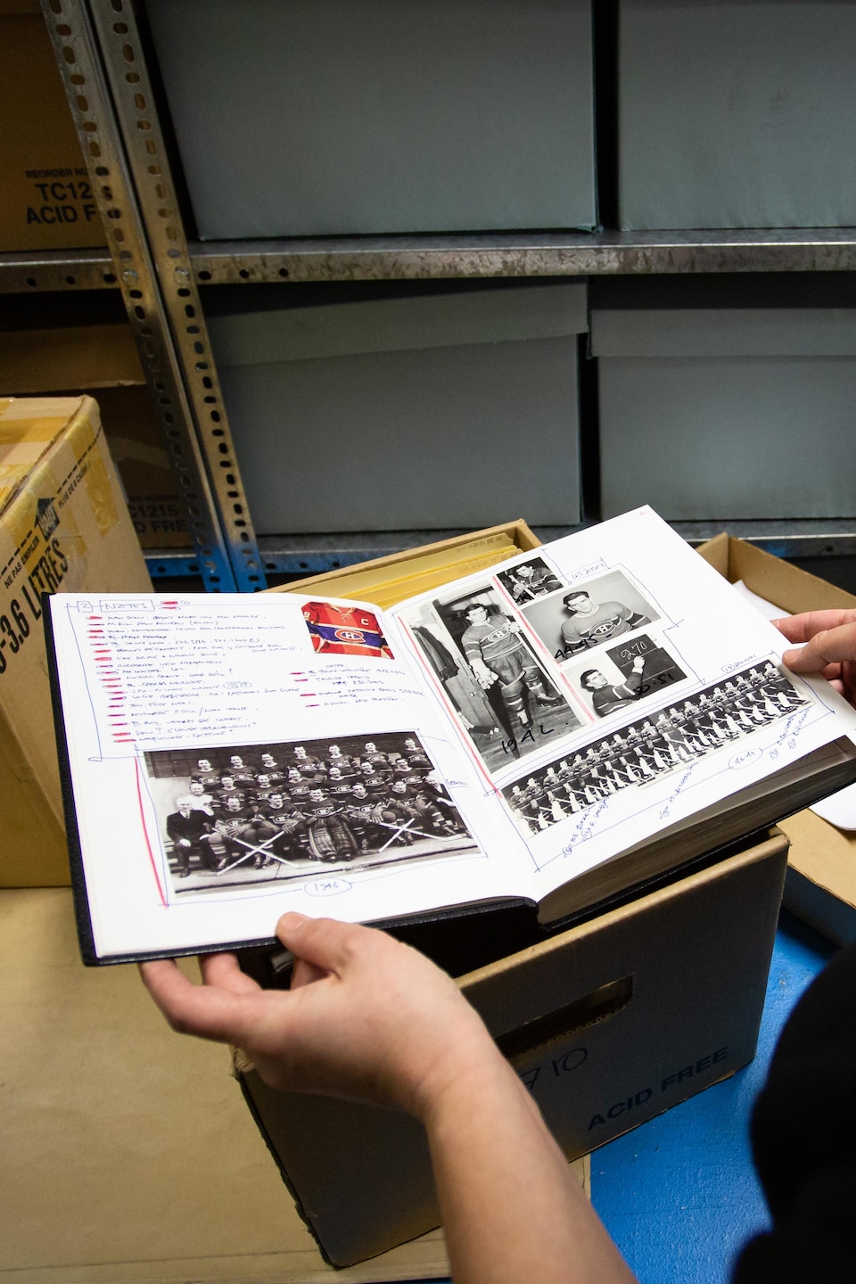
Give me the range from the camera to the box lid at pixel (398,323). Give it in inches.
36.5 inches
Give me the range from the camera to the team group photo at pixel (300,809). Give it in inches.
20.9 inches
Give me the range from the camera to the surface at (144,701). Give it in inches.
21.5 inches
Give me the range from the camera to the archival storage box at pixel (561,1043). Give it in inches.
24.5 inches
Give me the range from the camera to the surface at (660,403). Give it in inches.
39.0 inches
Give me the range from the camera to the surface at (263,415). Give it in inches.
39.3 inches
